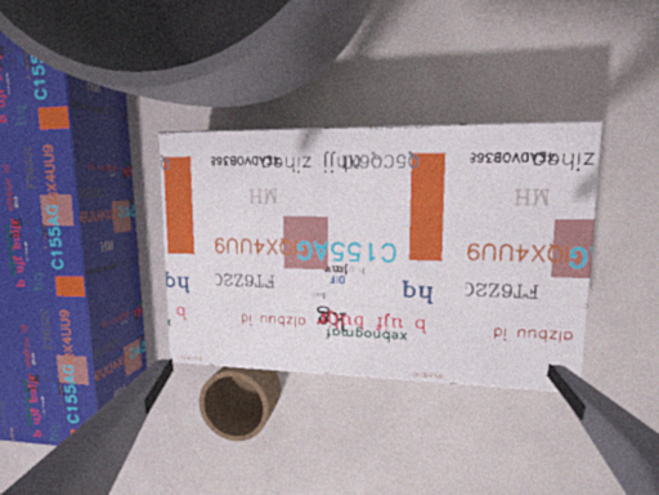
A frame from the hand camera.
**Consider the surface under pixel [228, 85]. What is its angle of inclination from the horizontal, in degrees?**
~88 deg

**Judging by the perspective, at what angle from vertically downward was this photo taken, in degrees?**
~13 deg

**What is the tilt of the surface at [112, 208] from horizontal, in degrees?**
~90 deg

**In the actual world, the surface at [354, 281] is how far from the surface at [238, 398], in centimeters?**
~12.1 centimetres

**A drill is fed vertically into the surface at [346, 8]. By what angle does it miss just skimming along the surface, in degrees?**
~4 deg

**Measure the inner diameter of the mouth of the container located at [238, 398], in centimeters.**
~3.4 centimetres

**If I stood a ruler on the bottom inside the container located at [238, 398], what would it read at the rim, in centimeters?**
~2.3 centimetres

